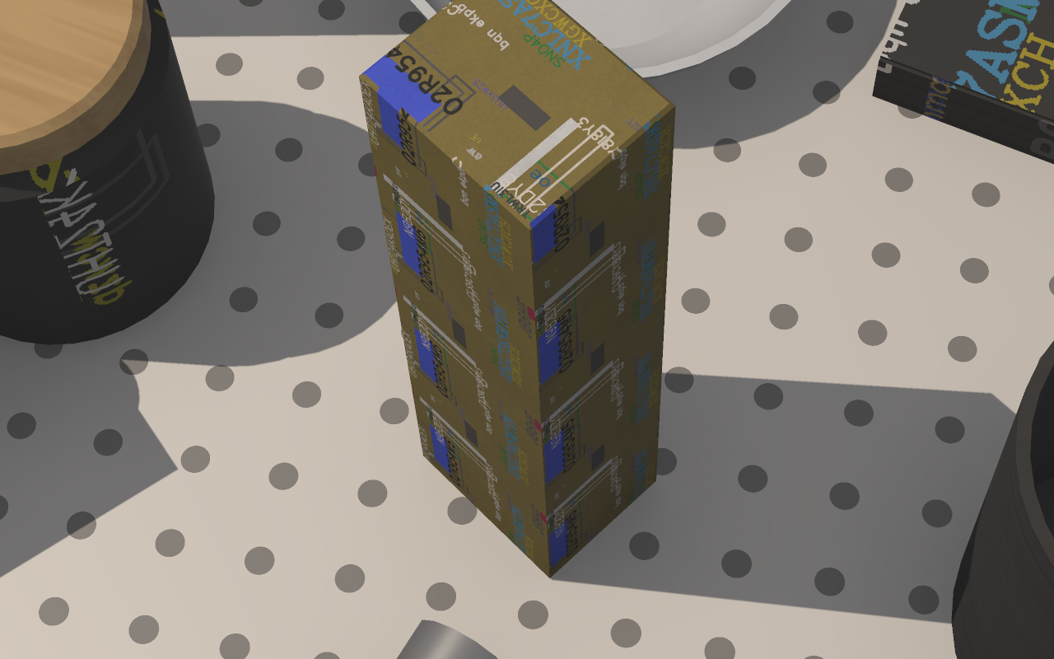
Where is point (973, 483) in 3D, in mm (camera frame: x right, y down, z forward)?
(112, 38, 600)

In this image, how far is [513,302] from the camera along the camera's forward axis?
467 millimetres

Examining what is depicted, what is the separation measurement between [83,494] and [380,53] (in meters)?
0.149

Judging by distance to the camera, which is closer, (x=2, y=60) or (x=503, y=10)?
(x=503, y=10)

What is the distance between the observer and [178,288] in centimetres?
62.3

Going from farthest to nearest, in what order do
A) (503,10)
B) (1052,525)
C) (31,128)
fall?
(1052,525), (31,128), (503,10)

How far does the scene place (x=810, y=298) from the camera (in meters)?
0.625

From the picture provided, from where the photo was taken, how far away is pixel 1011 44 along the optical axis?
0.635 metres

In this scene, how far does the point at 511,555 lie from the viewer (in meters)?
0.595

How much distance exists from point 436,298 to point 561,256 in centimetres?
6.0

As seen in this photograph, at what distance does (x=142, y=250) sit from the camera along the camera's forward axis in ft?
1.952

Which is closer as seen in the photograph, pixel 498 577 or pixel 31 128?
pixel 31 128

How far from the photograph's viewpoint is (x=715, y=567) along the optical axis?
0.592 meters

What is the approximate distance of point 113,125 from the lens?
55.5 cm

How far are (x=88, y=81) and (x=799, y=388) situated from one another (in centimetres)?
19.7

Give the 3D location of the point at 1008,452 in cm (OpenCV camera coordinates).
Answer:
(10.2, 2.6, 50.7)

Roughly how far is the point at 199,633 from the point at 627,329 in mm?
150
